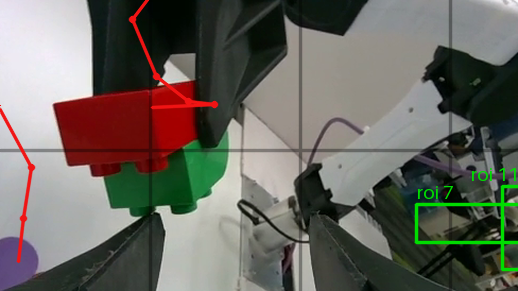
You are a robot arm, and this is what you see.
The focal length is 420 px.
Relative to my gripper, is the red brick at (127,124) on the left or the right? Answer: I'd say left.
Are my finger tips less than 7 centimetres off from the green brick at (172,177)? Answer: yep
